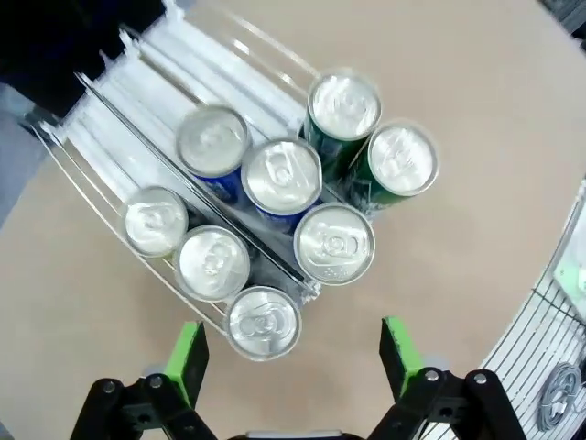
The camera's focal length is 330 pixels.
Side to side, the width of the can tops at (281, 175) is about 2.0 inches.
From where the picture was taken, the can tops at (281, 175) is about 8.2 inches away.
